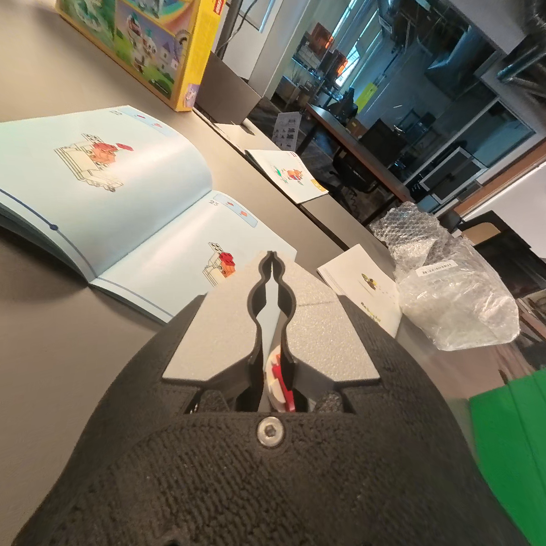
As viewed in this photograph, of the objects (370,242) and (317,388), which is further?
(370,242)

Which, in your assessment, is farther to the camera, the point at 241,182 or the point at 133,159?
the point at 241,182

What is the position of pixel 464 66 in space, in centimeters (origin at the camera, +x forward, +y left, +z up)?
(415.9, -347.2, 374.0)

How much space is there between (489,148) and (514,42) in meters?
2.03

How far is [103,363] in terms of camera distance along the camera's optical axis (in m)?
0.12

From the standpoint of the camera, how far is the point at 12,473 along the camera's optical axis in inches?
3.37

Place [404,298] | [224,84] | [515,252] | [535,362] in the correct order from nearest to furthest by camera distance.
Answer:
[404,298] < [224,84] < [515,252] < [535,362]

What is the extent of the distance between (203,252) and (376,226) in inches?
15.11

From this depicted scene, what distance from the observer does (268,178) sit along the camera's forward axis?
0.38m

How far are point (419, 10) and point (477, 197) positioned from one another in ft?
11.30

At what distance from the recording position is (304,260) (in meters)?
0.29

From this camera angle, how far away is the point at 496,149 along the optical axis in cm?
458.2

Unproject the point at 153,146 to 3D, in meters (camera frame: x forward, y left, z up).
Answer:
(0.202, 0.105, 0.112)

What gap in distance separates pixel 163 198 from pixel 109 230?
5.8cm

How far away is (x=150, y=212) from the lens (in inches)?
7.02

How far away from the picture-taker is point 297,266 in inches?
4.58

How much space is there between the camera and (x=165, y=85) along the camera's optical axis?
318 mm

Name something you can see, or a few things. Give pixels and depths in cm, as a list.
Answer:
- bubble-wrap bag [452, 295]: 28.7 cm
- yellow lego box [142, 44]: 29.9 cm
- green bin [514, 443]: 22.5 cm
- open blue instruction booklet [118, 192]: 15.9 cm
